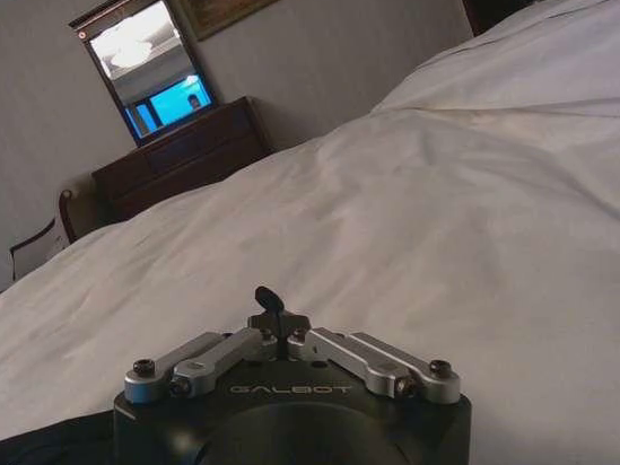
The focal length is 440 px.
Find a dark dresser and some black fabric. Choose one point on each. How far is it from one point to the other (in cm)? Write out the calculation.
Dark dresser: at (203, 150), depth ≈ 284.8 cm
Black fabric: at (68, 454), depth ≈ 28.0 cm
Offset in the image plane ≈ 63.7 cm
Depth offset = 284.8 − 28.0 = 256.8 cm
Total distance = √(offset in the image plane² + depth offset²) = √(63.7² + 256.8²) = 264.6 cm
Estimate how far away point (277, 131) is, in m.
3.284
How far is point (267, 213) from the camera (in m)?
0.616
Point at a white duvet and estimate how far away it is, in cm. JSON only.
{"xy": [446, 228], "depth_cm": 34.3}
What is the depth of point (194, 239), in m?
0.691
